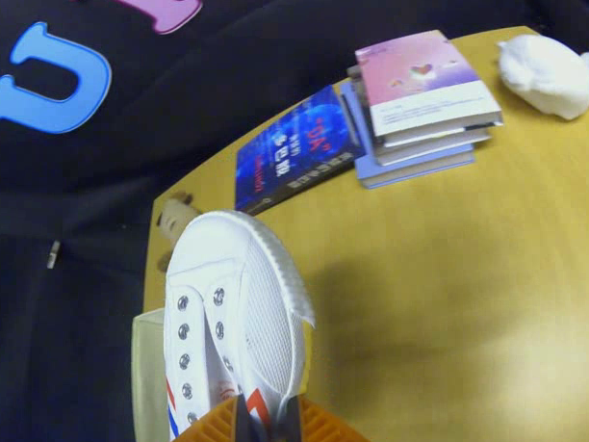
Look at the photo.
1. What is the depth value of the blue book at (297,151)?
50.7 cm
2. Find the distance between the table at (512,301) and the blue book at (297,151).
39.6 cm
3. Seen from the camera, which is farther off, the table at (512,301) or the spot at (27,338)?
The spot at (27,338)
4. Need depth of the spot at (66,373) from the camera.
71.5 cm
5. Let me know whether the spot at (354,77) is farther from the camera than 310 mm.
Yes
